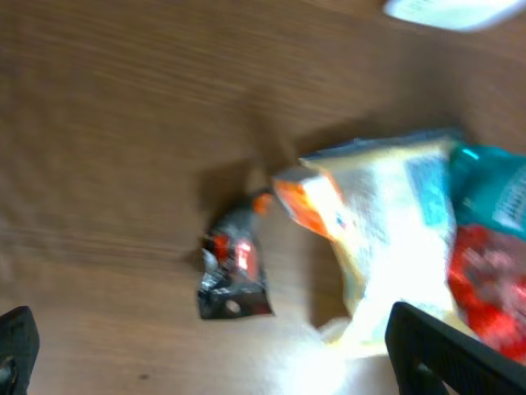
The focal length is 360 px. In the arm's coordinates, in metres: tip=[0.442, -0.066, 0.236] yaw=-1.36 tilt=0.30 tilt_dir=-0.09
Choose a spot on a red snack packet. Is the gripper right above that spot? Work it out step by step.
Red snack packet: at (512, 303)
Where the gripper would land: (189, 190)
Error right in the image ≈ 0.298 m
Error up in the image ≈ -0.100 m
Image right, in the arm's axes = (cos(yaw), sin(yaw)) = (cos(-1.36), sin(-1.36)) = (0.209, -0.978)
Image up, in the arm's axes = (-sin(yaw), cos(yaw)) = (0.978, 0.209)
Move = error right × image right + error up × image up = 0.298 × (0.209, -0.978) + (-0.100) × (0.978, 0.209) = (-0.036, -0.312) m
Goal = tip + move = (0.442, -0.066) + (-0.036, -0.312) = (0.406, -0.378) m
Distance to move = √((-0.036)² + (-0.312)²) = 0.314 m
Lined up (within 0.02 m)? 0.314 ≥ 0.02, so no
